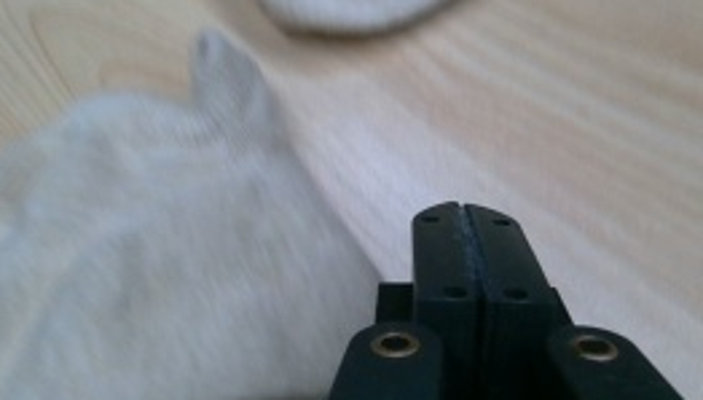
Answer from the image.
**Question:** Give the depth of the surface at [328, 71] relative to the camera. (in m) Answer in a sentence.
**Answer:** From where the picture was taken, the surface at [328, 71] is about 0.159 m away.

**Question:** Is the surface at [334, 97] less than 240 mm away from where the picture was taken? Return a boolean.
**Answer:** True

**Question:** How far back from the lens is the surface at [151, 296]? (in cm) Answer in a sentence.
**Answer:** The surface at [151, 296] is at a depth of 12.3 cm.

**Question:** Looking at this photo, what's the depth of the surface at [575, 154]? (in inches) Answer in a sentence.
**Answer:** Looking through the camera, the surface at [575, 154] is about 5.8 in away.

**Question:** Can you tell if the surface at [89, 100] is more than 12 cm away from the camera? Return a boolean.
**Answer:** True

